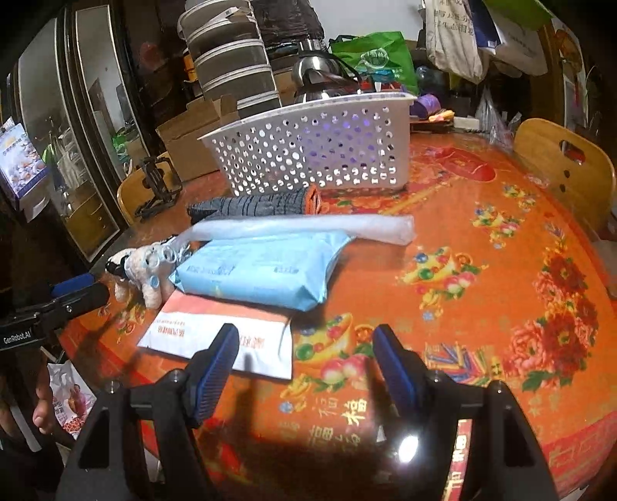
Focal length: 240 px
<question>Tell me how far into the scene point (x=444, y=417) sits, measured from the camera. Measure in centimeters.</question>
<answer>5.1 cm</answer>
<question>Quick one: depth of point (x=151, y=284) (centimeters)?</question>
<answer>18.7 cm</answer>
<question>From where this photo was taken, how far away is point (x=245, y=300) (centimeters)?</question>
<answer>16.5 cm</answer>
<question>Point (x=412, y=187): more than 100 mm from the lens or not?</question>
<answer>yep</answer>
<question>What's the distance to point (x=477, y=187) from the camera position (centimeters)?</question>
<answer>26.1 cm</answer>
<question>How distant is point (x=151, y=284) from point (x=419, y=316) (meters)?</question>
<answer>0.229 m</answer>
